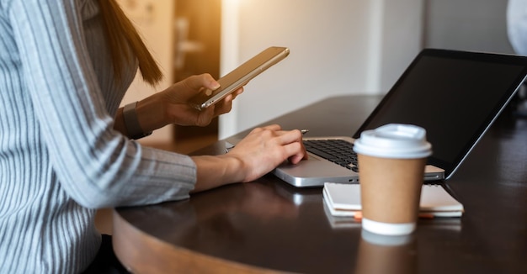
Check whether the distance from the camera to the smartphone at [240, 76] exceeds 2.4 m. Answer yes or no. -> no
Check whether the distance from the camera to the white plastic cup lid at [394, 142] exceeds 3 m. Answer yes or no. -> no
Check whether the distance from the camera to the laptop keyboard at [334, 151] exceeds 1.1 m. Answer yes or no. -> yes
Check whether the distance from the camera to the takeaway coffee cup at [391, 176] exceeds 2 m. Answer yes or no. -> no
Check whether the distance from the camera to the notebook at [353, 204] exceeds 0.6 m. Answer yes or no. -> yes
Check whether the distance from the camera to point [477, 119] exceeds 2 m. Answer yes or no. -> no
